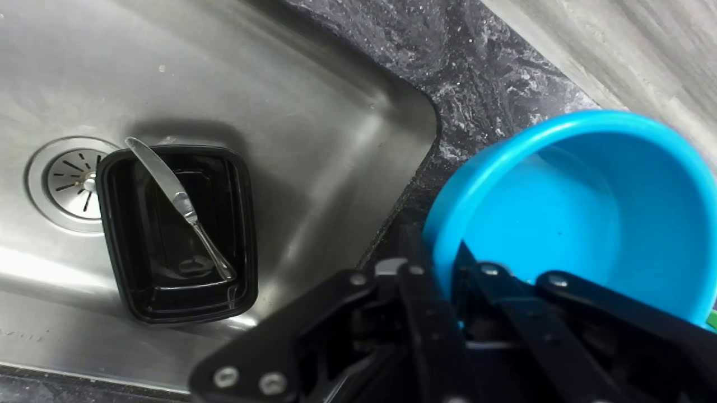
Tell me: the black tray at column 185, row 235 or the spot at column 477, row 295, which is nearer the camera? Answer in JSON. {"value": "spot at column 477, row 295"}
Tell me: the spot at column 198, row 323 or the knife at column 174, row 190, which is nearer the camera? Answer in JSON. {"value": "knife at column 174, row 190"}
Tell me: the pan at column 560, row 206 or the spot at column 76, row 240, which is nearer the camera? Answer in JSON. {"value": "pan at column 560, row 206"}
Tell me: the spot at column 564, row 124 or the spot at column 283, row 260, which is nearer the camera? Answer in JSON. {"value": "spot at column 564, row 124"}
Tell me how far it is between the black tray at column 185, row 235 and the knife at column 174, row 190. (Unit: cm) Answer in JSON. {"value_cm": 8.2}
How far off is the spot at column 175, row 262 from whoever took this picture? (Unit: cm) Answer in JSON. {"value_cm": 51.3}
